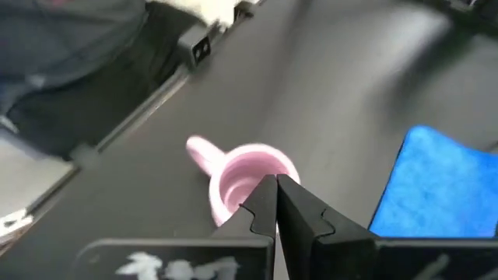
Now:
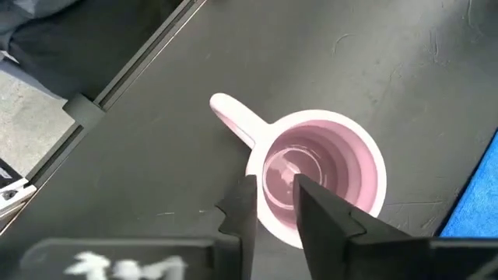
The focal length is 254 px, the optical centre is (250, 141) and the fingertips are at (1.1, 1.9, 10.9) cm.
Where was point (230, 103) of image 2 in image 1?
[201, 142]
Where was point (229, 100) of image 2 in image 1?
[200, 140]
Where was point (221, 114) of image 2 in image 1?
[192, 151]
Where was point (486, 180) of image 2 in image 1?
[389, 206]
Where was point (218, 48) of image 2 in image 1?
[194, 113]
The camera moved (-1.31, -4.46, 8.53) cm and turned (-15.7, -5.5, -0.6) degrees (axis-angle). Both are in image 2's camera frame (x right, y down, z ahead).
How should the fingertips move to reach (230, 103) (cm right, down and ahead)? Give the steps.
Same point in image 1: (201, 142)
Lens distortion: small
Without the rotation = (201, 142) rotated by (15.7, 5.5, 0.6) degrees = (225, 71)
Disparity in y = 71 - 103 = -32 px
Pixels from centre = 71 - 141 = -70 px
Depth = (focal length * move down - pixels from centre * move ahead) / disparity = (254 * (-4.46) - (-70) * 8.53) / (-32) = (-1132.84 - (-597.1)) / (-32) = -535.74 / (-32) = 16.7 cm
Right of the camera = (x - centre x) * depth / focal length = (230 - 250) * 16.7 / 254 = -1.3 cm
Down from the camera = (y - centre y) * depth / focal length = (103 - 141) * 16.7 / 254 = -2.5 cm
Offset = (right, down, depth) - fingertips = (-1.3, -2.5, 16.7) - (1.1, 1.9, 10.9) = (-2.4, -4.4, 5.8) cm
Is that point where the fingertips would close? no
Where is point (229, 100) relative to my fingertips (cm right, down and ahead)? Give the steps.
Same point in image 1: (200, 140)
Lens distortion: small
Without the rotation = (200, 140) rotated by (15.7, 5.5, 0.6) degrees = (224, 69)
Disparity in y = 69 - 100 = -31 px
Pixels from centre = 69 - 141 = -72 px
Depth = (focal length * move down - pixels from centre * move ahead) / disparity = (254 * (-4.46) - (-72) * 8.53) / (-31) = (-1132.84 - (-614.16)) / (-31) = -518.68 / (-31) = 16.7 cm
Right of the camera = (x - centre x) * depth / focal length = (229 - 250) * 16.7 / 254 = -1.4 cm
Down from the camera = (y - centre y) * depth / focal length = (100 - 141) * 16.7 / 254 = -2.7 cm
Offset = (right, down, depth) - fingertips = (-1.4, -2.7, 16.7) - (1.1, 1.9, 10.9) = (-2.5, -4.6, 5.8) cm
Is that point where the fingertips would close? no
